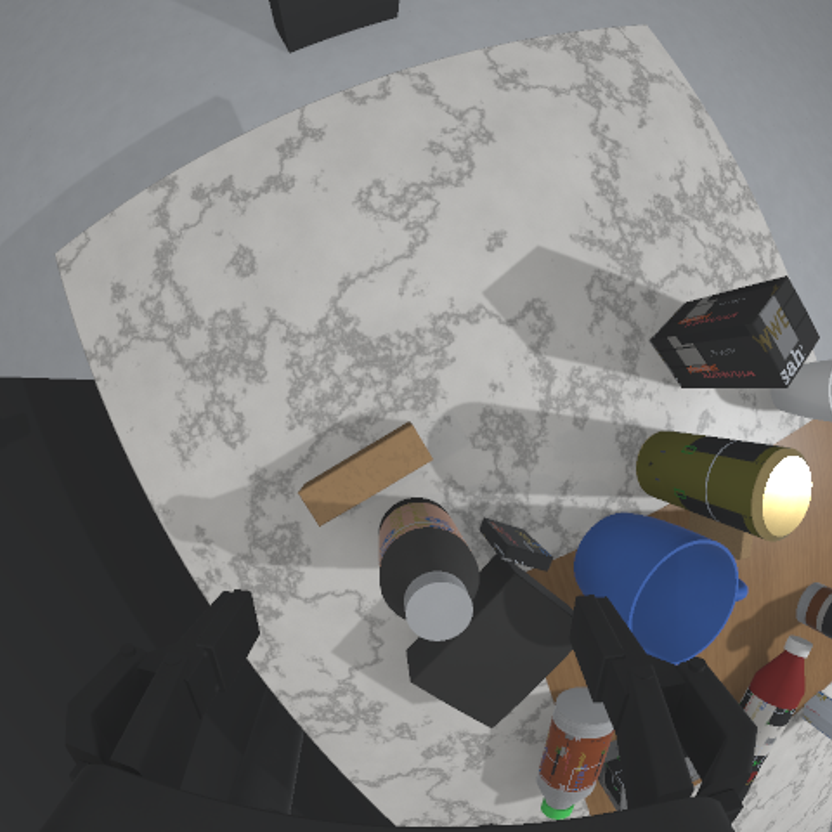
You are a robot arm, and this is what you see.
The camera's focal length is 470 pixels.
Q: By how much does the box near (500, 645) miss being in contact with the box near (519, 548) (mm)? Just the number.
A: 10
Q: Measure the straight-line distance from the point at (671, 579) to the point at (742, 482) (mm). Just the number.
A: 134
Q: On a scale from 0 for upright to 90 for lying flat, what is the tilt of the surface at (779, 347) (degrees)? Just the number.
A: 89
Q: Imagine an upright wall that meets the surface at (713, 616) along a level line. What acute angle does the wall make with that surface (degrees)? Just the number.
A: 0
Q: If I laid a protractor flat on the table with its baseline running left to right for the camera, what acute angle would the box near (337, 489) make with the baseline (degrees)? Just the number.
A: 30
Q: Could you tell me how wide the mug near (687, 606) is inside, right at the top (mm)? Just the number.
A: 82
